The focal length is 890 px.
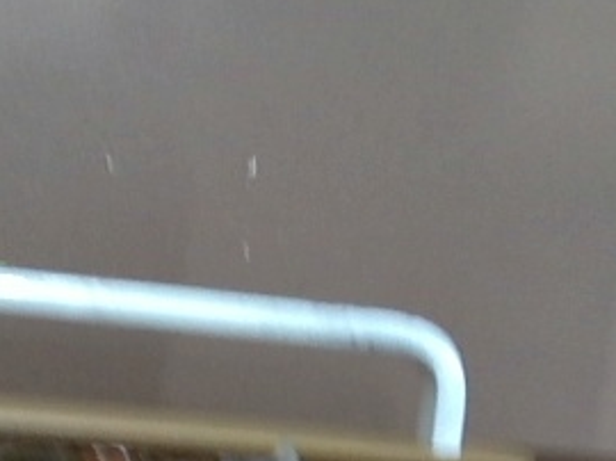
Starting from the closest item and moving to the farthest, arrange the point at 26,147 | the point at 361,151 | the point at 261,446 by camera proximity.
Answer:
the point at 261,446 < the point at 26,147 < the point at 361,151

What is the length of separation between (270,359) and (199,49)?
0.120 meters

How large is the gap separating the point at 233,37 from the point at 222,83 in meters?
0.017

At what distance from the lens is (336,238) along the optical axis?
350 millimetres

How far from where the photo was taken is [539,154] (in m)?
0.365

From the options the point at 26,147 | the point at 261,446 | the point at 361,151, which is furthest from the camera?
the point at 361,151

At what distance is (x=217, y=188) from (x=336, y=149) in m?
0.048

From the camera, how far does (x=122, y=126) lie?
33.3cm

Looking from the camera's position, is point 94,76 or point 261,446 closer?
point 261,446

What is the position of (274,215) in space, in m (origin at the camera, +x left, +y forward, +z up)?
(0.013, 0.345, 0.005)

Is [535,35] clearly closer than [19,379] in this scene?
No

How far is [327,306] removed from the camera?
13.73 inches

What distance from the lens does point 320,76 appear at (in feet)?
1.138

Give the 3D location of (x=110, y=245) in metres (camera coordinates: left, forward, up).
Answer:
(0.075, 0.333, -0.006)

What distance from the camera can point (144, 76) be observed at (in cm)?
33.4

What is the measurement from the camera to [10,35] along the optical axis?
12.78 inches

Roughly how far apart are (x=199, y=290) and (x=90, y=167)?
0.062 metres

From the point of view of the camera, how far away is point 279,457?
174 mm

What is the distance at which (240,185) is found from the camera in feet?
1.123

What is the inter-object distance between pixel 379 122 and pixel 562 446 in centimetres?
15.4

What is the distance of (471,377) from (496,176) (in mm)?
80

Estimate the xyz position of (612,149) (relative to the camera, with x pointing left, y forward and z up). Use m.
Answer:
(-0.120, 0.371, 0.031)
